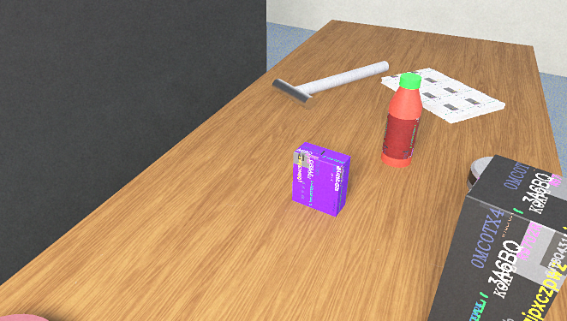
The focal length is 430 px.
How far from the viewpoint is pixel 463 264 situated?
31.0cm

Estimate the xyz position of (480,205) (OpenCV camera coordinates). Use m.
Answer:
(0.131, 0.030, 0.281)

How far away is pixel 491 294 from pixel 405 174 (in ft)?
1.162

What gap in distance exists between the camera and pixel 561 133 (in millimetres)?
2008

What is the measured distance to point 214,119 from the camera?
0.789m

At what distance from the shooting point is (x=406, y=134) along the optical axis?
0.631 meters

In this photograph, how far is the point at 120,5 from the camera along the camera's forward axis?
2.776ft

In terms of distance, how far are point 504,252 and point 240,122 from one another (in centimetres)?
56.0

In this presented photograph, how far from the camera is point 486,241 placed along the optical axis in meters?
0.290

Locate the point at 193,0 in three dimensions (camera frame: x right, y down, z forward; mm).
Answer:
(-226, -400, 1061)

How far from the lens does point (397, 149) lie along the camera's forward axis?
64.7 centimetres

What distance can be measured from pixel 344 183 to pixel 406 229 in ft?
0.323

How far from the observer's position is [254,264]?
496 millimetres

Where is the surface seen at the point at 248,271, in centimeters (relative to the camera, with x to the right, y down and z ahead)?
(-3.9, 12.6, 48.6)

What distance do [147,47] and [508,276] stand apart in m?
0.866

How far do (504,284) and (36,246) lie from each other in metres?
0.793

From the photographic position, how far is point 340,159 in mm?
534
